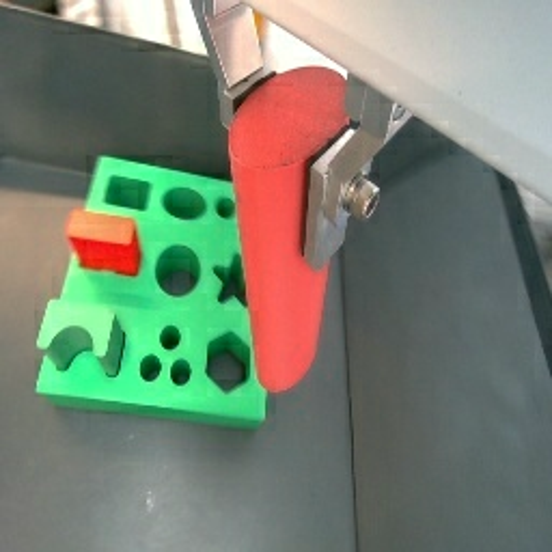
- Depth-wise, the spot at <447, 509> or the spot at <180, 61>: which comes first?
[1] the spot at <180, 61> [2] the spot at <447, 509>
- 2
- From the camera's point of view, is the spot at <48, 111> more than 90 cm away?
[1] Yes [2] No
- 2
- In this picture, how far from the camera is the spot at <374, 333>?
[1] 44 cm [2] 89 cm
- 1
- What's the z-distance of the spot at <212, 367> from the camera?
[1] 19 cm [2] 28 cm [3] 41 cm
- 3
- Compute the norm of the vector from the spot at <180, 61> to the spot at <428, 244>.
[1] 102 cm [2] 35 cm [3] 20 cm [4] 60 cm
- 2
